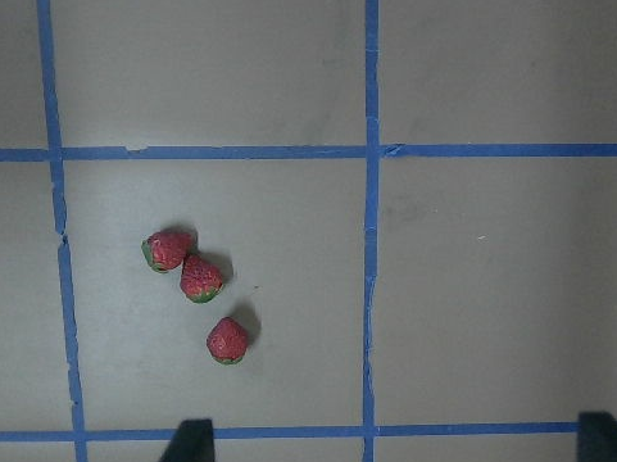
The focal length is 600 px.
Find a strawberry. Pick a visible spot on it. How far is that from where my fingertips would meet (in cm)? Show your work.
Where the fingertips would meet: at (392, 429), depth ≈ 16.0 cm
Strawberry: at (226, 342), depth ≈ 45.9 cm
Forward = object depth − fingertip depth = 45.9 − 16.0 = 29.9 cm
Right of the fingertips ≈ -10.5 cm
Down from the fingertips ≈ 4.0 cm
Distance = √(forward² + right² + down²) = √(29.9² + (-10.5)² + 4.0²) = 31.9 cm
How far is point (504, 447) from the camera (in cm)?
51.3
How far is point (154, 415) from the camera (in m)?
0.50
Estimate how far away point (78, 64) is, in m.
0.45
